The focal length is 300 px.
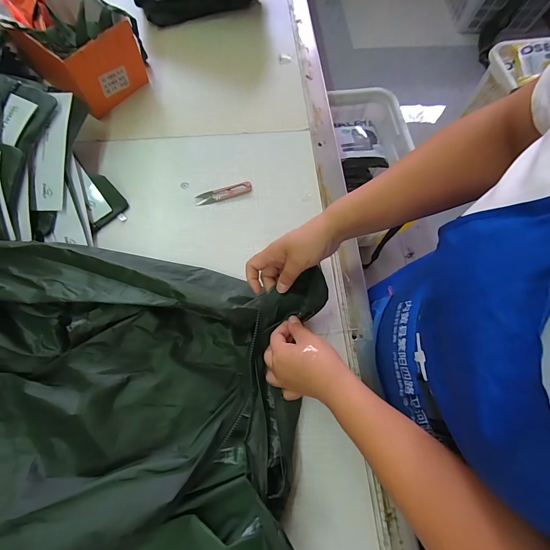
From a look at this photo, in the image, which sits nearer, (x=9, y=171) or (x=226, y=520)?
(x=226, y=520)

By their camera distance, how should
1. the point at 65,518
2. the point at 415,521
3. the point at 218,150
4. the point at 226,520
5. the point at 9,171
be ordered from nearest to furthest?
1. the point at 415,521
2. the point at 65,518
3. the point at 226,520
4. the point at 9,171
5. the point at 218,150

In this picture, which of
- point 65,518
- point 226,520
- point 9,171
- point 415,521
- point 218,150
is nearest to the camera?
point 415,521

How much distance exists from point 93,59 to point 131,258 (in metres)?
0.365

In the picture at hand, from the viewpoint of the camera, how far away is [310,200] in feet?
1.837

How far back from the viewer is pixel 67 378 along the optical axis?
15.36 inches

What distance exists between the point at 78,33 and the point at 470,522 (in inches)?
33.65

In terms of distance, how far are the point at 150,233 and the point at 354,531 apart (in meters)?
0.515

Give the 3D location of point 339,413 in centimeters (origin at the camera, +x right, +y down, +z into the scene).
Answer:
(6.3, 14.0, 31.5)

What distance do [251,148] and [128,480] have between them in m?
0.564

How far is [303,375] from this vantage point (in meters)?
0.338

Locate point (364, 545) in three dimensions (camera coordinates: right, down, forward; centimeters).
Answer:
(10.8, 33.4, 38.4)

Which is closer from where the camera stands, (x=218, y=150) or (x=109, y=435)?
(x=109, y=435)

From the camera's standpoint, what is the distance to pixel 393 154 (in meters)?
1.368

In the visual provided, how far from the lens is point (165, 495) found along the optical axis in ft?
1.125

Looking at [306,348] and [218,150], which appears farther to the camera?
[218,150]

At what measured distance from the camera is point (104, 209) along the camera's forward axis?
50.3cm

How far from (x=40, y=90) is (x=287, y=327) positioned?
55.8cm

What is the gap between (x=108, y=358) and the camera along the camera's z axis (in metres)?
0.388

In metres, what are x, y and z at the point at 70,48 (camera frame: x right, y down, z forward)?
(-0.370, -0.408, 0.522)

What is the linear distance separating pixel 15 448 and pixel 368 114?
160.1 centimetres

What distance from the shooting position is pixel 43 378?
1.316 feet

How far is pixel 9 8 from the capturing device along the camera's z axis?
50.6cm
